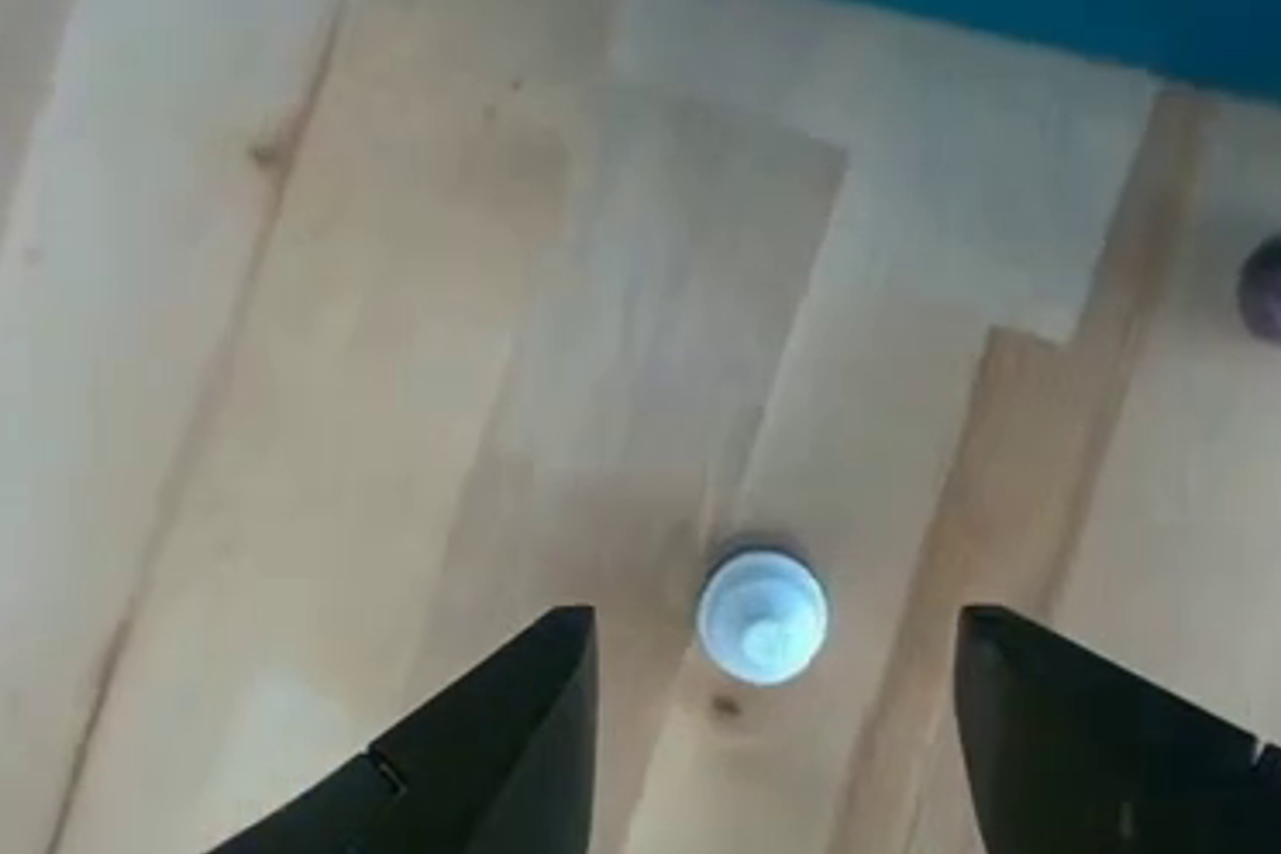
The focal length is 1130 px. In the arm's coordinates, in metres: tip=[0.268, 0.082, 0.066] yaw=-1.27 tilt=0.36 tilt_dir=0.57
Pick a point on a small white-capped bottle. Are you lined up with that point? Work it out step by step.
Small white-capped bottle: pixel (762, 611)
Going straight down, the gripper lands at: (803, 622)
Gap right in the image: about -0.006 m
Gap up in the image: about 0.002 m
Image right, in the arm's axes = (cos(yaw), sin(yaw)) = (cos(-1.27), sin(-1.27)) = (0.296, -0.955)
Image up, in the arm's axes = (-sin(yaw), cos(yaw)) = (0.955, 0.296)
Move = gap right * image right + gap up * image up = -0.006 * (0.296, -0.955) + 0.002 * (0.955, 0.296) = (0.000, 0.006) m
Goal = tip + move = (0.268, 0.082) + (0.000, 0.006) = (0.268, 0.088) m
Distance to move = sqrt(0.000^2 + 0.006^2) = 0.006 m
Lined up (within 0.02 m)? 0.006 < 0.02, so yes
